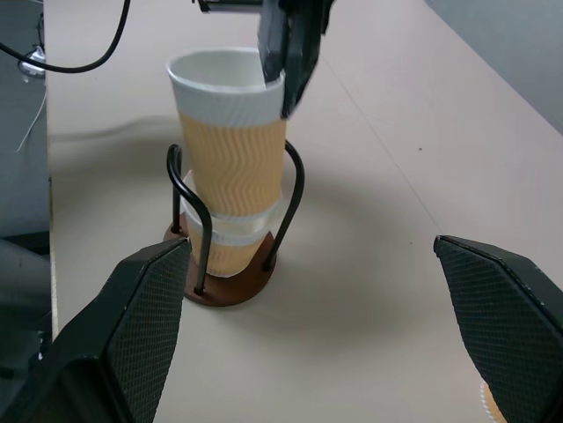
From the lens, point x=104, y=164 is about 348 mm away.
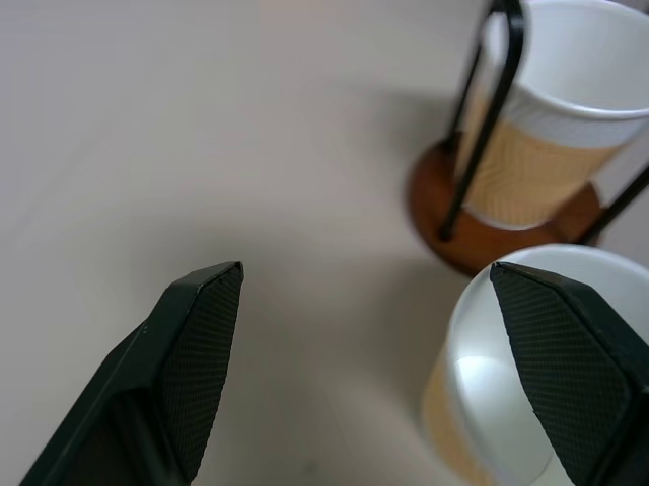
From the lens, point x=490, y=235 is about 217 mm away.
